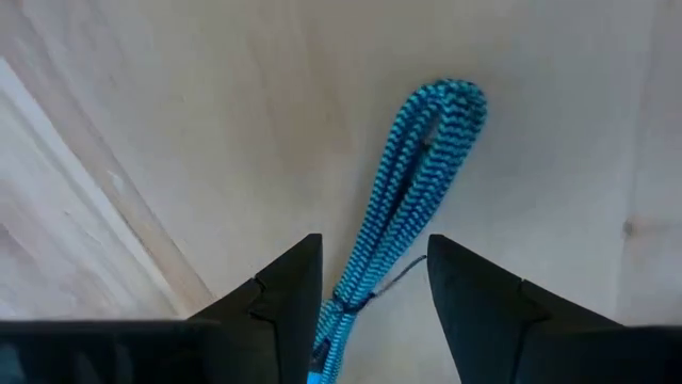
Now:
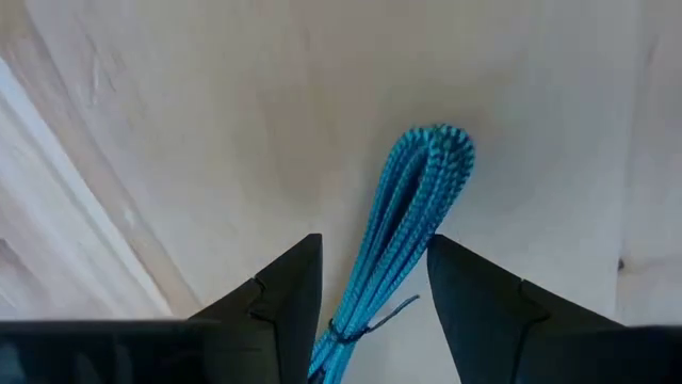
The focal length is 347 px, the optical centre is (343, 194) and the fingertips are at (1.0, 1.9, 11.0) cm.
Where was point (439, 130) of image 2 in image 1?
[449, 85]
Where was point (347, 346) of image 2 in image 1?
[352, 315]
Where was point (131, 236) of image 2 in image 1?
[119, 201]
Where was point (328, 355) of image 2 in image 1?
[333, 326]
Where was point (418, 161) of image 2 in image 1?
[426, 122]
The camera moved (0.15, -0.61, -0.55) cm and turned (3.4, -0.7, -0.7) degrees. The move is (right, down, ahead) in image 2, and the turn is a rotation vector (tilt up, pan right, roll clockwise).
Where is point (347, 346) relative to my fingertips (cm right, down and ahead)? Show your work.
Match in image 1: (352, 315)
Lens distortion: small
Without the rotation = (352, 315) rotated by (-3.4, 0.7, 0.7) degrees = (355, 339)
Disparity in x = 355 - 347 = 8 px, too small to triangulate
Estimated depth ≈ 14.0 cm
Right of the camera = (x - centre x) · depth / focal length = (347 - 343) · 14.0 / 347 = 0.2 cm
Down from the camera = (y - centre y) · depth / focal length = (346 - 194) · 14.0 / 347 = 6.1 cm
Offset = (right, down, depth) - fingertips = (0.2, 6.1, 14.0) - (1.0, 1.9, 11.0) = (-0.8, 4.2, 3.0) cm
Would closing now pinch that exact spot? no
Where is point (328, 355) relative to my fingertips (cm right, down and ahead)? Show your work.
Match in image 1: (333, 326)
Lens distortion: small
Without the rotation = (333, 326) rotated by (-3.4, 0.7, 0.7) degrees = (335, 350)
Disparity in x = 335 - 328 = 7 px, too small to triangulate
Estimated depth ≈ 14.3 cm
Right of the camera = (x - centre x) · depth / focal length = (328 - 343) · 14.3 / 347 = -0.6 cm
Down from the camera = (y - centre y) · depth / focal length = (355 - 194) · 14.3 / 347 = 6.6 cm
Offset = (right, down, depth) - fingertips = (-0.6, 6.6, 14.3) - (1.0, 1.9, 11.0) = (-1.6, 4.7, 3.3) cm
Would closing now pinch that exact spot? no
